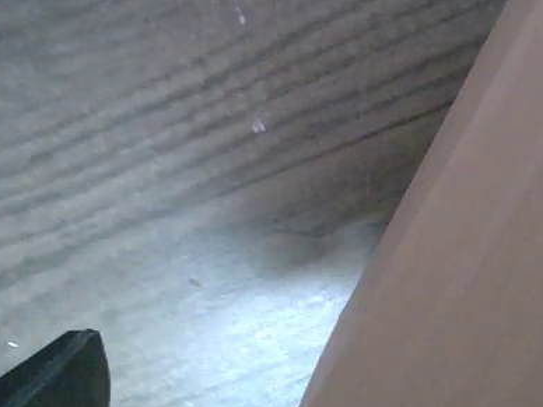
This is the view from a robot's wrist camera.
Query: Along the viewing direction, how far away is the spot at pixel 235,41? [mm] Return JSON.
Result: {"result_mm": 234}
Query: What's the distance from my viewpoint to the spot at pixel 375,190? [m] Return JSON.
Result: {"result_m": 0.254}
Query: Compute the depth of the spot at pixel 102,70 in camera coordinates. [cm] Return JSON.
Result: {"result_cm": 23.0}
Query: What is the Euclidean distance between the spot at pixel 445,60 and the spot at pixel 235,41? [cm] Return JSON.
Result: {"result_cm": 9.7}
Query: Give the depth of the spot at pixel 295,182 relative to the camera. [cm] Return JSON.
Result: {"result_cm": 24.9}
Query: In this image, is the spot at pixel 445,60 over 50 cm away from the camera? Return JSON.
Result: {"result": false}
